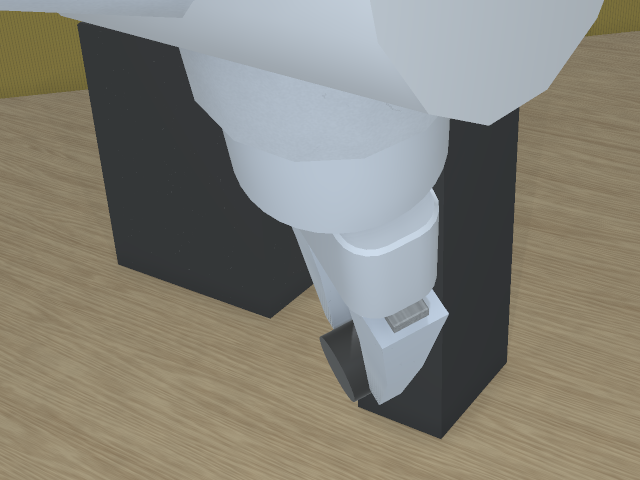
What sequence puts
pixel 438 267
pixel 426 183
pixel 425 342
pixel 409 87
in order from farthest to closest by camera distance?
pixel 438 267, pixel 425 342, pixel 426 183, pixel 409 87

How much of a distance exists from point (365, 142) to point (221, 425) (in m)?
1.751

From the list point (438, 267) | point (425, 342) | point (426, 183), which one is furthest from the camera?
point (438, 267)

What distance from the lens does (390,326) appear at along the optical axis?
357mm

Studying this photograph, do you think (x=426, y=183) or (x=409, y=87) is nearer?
(x=409, y=87)

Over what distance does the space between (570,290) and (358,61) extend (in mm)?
2196

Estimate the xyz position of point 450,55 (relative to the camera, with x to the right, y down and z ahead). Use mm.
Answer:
(25, -35, 196)

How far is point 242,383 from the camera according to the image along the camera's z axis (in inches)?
81.63

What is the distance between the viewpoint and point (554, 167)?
9.359 ft

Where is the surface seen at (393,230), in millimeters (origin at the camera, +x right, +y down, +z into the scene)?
(23, -3, 316)

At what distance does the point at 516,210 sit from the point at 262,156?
7.929 feet

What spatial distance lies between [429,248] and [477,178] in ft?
4.695

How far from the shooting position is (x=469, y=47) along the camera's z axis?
200mm

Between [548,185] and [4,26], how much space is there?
6.121ft

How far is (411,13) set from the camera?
0.183 meters

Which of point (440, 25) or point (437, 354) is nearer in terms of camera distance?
point (440, 25)

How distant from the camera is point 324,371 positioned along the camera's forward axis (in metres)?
2.094

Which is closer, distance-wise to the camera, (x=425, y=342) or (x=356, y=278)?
(x=356, y=278)

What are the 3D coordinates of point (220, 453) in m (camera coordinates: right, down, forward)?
(-0.183, 0.392, 1.894)

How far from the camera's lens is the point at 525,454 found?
1.851m

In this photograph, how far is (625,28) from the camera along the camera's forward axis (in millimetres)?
3791

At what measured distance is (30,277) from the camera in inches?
97.52

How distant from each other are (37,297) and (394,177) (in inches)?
87.14
